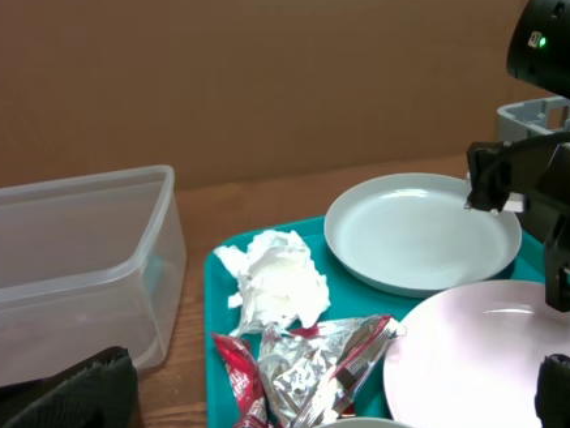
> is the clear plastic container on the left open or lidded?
It's open, with no lid on top.
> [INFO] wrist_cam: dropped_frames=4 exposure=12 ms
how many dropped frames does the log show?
The log shows 4 dropped frames.
> what depth is the crumpled napkin located at 274,283 at
0.333m
> Work out how far the red-and-silver wrapper located at 304,375 is from the camera's viewpoint.
0.265m
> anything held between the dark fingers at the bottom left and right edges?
No, the fingers are spread apart and don't appear to be gripping anything.
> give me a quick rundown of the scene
A teal tray sits on a wooden table, holding a crumpled white napkin, shiny red and silver wrappers, and pale plates. A clear plastic container is to the left, and part of a black robot arm comes in from the right. The background is a plain brown wall.
